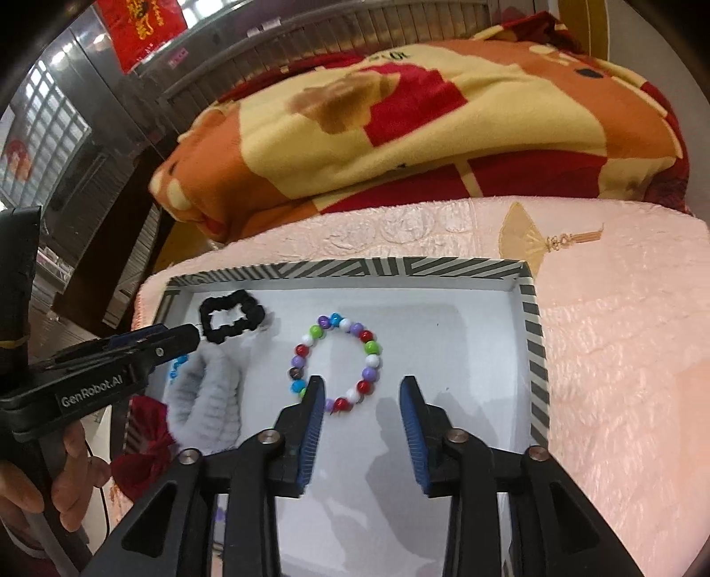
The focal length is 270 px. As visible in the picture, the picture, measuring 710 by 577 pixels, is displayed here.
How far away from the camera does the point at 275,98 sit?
213 mm

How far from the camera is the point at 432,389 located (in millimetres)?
166

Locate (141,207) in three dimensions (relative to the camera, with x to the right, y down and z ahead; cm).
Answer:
(-43.3, -21.3, 39.0)

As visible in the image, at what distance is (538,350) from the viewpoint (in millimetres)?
128

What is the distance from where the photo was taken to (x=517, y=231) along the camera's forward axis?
7.07 inches

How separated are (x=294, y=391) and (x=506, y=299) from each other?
16.4cm

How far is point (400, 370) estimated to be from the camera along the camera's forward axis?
0.18 m

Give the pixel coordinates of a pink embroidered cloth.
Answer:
(621, 354)

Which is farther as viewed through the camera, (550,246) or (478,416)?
(550,246)

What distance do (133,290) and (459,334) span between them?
1.738ft

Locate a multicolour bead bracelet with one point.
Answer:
[337, 361]

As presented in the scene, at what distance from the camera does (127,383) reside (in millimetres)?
89

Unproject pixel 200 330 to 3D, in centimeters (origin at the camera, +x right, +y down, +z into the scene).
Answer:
(-15.5, 1.6, 23.9)

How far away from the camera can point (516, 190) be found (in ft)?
0.62

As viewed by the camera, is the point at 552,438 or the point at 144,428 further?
the point at 144,428

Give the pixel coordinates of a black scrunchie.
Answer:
(231, 319)

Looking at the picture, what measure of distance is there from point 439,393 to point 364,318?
2.98 inches

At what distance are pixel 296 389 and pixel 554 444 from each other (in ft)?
0.60

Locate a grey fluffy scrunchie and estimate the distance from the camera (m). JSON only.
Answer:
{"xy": [209, 405], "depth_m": 0.160}

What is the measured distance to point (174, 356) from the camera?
0.14m
